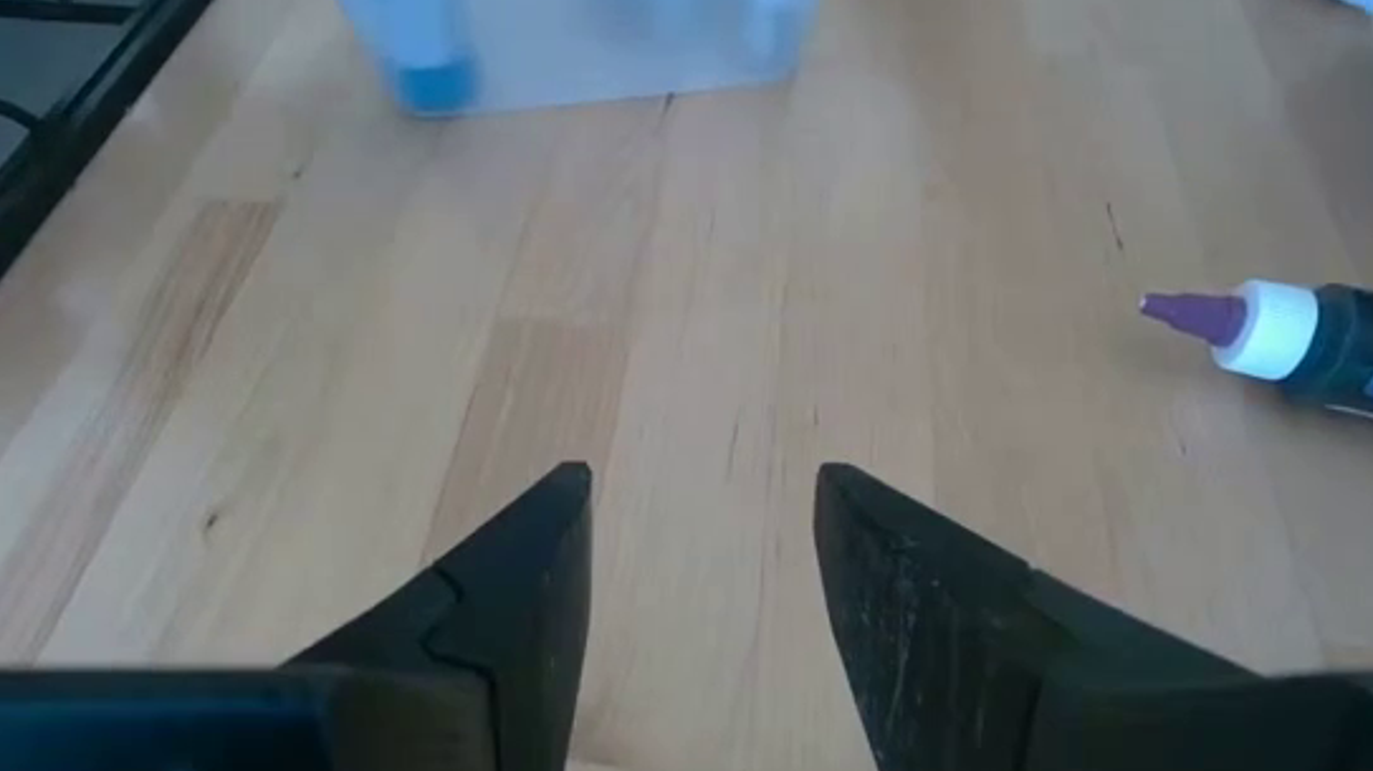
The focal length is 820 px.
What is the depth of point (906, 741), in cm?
7.9
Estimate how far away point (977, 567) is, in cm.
7.4
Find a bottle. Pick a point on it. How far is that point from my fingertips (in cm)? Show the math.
Where the fingertips would meet: pixel (713, 510), depth ≈ 10.9 cm
Bottle: pixel (1348, 345), depth ≈ 21.9 cm
Forward = object depth − fingertip depth = 21.9 − 10.9 = 11.0 cm
Right of the fingertips ≈ 18.3 cm
Down from the fingertips ≈ -2.5 cm
Total distance = √(forward² + right² + down²) = √(11.0² + 18.3² + (-2.5)²) = 21.5 cm
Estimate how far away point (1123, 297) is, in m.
0.268
